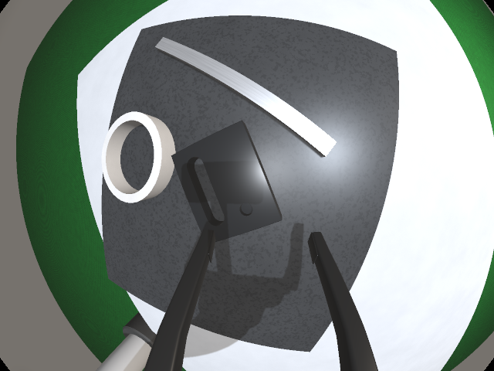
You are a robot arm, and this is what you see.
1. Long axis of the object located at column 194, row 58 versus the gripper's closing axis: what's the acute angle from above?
Roughly 36°
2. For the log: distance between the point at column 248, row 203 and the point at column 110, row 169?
Roughly 6 in
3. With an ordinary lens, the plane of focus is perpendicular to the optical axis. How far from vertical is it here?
Roughly 78°
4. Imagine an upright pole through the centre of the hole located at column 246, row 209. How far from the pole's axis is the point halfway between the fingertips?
Roughly 1 in
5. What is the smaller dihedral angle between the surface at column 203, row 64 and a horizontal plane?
Roughly 1°
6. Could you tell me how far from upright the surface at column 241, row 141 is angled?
Roughly 90°
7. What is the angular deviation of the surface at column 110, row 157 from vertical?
Roughly 0°
